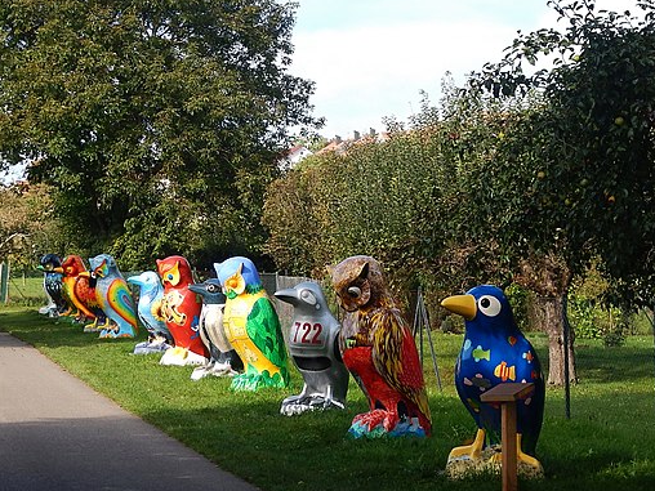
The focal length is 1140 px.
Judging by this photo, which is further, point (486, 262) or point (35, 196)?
point (35, 196)

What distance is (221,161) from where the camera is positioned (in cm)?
3320

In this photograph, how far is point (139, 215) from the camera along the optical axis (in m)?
33.3

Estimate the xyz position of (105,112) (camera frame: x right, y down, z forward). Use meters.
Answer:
(-6.11, -3.65, 31.18)

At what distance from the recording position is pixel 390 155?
21.7 metres

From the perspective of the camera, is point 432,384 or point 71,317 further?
point 71,317

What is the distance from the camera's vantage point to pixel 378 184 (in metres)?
21.6

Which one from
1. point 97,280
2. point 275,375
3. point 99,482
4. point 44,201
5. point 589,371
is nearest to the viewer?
point 99,482

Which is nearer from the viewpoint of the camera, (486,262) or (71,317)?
(486,262)

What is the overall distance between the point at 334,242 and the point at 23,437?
11691 millimetres

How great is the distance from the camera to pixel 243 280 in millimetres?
16513

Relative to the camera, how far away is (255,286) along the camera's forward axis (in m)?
16.6

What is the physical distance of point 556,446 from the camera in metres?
11.2

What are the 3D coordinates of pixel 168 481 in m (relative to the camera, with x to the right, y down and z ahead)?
(-1.42, 2.11, 10.15)

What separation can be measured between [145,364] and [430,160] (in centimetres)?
642

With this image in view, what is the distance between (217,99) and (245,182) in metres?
2.56

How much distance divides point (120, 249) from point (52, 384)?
54.7 ft

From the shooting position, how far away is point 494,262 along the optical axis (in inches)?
725

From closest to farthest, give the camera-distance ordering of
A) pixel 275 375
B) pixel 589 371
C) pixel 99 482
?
pixel 99 482
pixel 275 375
pixel 589 371

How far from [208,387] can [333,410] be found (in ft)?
13.0

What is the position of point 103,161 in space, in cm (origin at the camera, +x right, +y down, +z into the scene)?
(-651, -244, 3301)

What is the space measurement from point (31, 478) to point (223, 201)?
23.2 m

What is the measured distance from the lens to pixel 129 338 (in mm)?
27250
